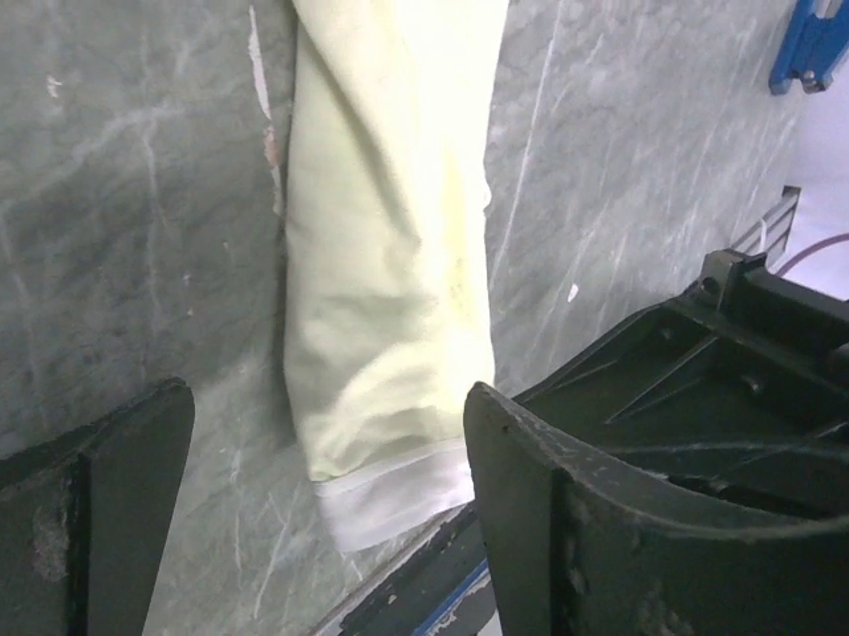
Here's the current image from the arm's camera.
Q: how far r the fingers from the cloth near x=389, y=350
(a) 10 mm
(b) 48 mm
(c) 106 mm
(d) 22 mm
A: d
